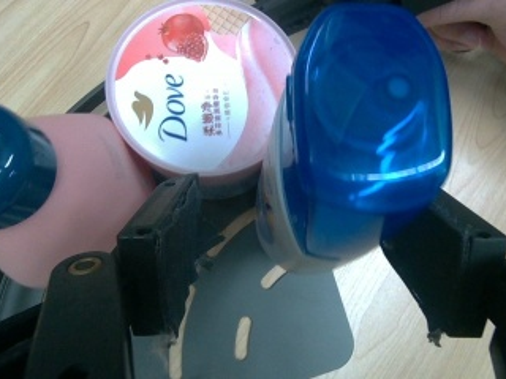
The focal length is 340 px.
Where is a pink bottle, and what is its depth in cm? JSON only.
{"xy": [43, 185], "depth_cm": 10.8}
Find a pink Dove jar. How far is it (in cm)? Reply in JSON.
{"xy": [200, 67], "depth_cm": 16.6}
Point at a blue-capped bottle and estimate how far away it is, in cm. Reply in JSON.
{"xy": [356, 168], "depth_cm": 8.3}
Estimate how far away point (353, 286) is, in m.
0.22
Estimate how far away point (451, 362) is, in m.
0.22
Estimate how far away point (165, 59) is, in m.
0.17
